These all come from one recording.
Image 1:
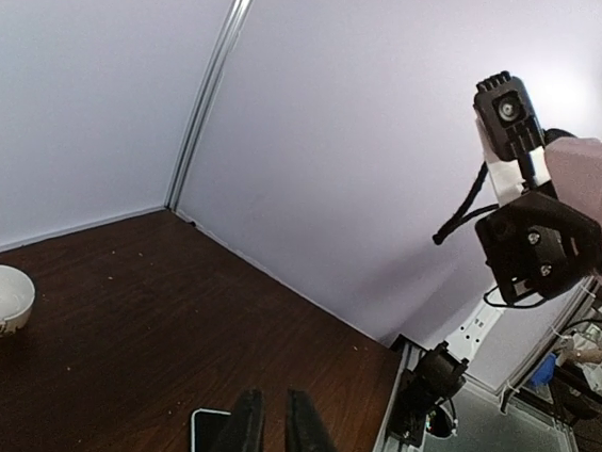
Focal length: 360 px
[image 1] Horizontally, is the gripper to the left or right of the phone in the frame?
right
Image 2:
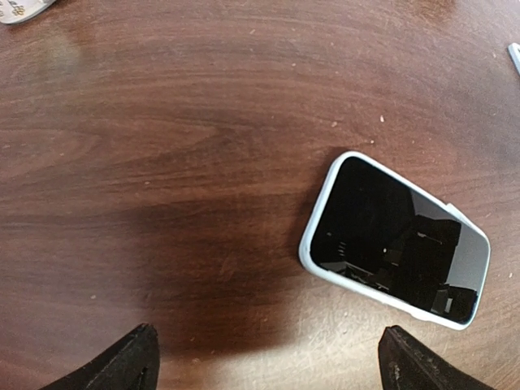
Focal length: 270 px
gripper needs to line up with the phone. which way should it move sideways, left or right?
right
